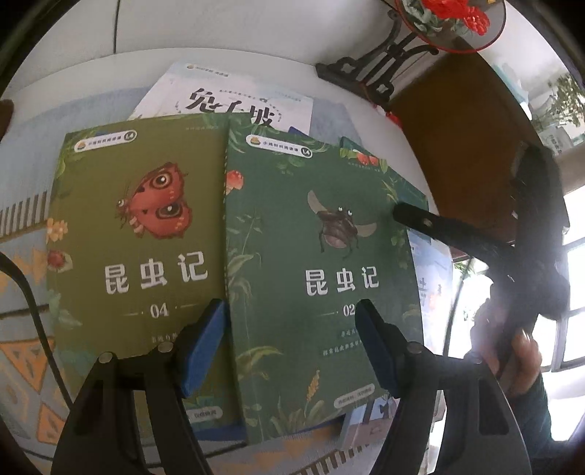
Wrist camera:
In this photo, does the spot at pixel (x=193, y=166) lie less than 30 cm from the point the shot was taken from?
Yep.
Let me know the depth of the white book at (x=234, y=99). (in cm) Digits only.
17.9
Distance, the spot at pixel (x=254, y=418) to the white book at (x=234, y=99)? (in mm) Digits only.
254
